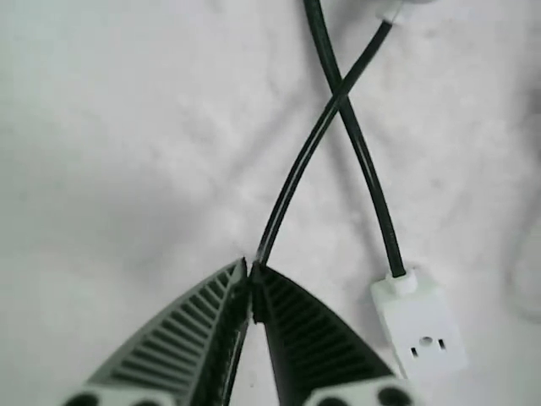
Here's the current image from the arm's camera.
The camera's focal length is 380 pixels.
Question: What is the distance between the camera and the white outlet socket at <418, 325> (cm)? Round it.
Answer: I'd estimate 16 cm.

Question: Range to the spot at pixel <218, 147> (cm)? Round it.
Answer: 14 cm or so.

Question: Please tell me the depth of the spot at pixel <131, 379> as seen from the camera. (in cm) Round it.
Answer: The depth is 8 cm.

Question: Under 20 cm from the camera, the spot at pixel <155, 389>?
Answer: Yep.

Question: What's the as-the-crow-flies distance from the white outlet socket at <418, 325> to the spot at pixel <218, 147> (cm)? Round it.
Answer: Around 11 cm.

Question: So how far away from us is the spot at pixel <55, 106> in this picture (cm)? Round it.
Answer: Its depth is about 13 cm.

